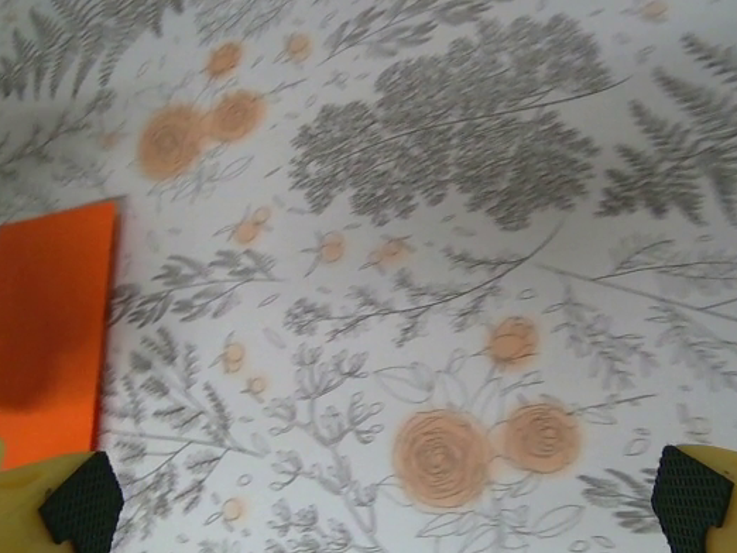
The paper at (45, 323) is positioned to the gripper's left.
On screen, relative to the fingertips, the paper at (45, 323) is higher.
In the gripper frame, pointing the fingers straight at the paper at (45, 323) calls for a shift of 183 mm left and 84 mm down.
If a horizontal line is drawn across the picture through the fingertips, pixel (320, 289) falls above it.
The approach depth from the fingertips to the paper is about 189 mm.
